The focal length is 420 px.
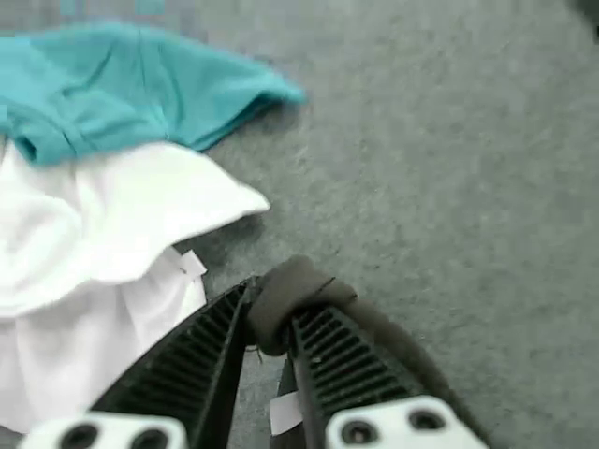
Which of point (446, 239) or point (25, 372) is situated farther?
point (446, 239)

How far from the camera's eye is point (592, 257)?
0.931ft

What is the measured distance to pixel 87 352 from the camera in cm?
20.1

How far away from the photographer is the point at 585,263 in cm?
28.2

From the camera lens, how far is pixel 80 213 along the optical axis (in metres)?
0.213

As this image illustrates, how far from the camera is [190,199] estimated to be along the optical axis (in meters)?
0.227

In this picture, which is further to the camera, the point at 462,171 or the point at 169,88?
the point at 462,171

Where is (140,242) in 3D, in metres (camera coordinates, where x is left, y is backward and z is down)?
(0.073, -0.210, 0.011)

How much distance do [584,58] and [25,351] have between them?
400 millimetres

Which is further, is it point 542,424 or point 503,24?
point 503,24

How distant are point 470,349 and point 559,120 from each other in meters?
0.175

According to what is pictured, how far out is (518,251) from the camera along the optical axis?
27.6 cm

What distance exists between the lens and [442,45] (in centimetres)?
29.5

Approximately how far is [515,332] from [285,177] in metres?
0.171

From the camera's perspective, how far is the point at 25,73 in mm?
210

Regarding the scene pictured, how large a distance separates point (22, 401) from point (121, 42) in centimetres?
19.2

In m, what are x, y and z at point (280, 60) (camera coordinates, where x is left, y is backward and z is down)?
(0.006, -0.276, -0.103)
